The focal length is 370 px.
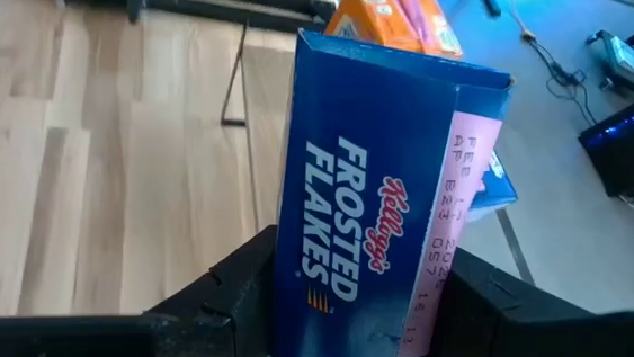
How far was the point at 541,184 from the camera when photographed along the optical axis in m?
2.127

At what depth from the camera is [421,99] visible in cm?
6.7

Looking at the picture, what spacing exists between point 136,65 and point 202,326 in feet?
1.772

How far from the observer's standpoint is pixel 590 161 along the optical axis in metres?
2.425

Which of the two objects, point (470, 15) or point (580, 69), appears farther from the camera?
point (580, 69)

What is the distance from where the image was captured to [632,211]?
2333mm

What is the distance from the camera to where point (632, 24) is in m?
3.748

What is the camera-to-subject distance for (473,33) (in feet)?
8.663

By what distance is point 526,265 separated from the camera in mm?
1801

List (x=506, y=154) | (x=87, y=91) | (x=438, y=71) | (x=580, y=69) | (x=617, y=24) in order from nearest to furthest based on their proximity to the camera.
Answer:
(x=438, y=71)
(x=87, y=91)
(x=506, y=154)
(x=580, y=69)
(x=617, y=24)

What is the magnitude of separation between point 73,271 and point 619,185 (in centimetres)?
286.8

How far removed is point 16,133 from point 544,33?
3.616 m

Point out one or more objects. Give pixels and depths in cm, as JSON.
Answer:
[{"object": "box", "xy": [376, 243], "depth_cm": 7.4}]

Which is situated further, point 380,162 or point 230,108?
point 230,108

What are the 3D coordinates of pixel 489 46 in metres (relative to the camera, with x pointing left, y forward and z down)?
(-1.238, 2.627, -0.949)

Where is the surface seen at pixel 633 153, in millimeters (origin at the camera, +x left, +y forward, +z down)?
(-1929, 2243, -152)

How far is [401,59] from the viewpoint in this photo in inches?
2.62

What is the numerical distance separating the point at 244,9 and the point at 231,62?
0.115 metres
